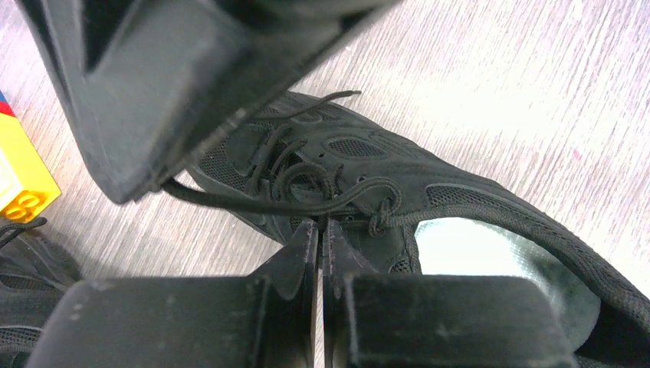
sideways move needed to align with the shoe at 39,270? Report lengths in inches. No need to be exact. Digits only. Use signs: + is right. -8
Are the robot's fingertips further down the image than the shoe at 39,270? no
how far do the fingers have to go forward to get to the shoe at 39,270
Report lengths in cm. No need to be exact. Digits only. 2
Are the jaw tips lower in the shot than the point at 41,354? no
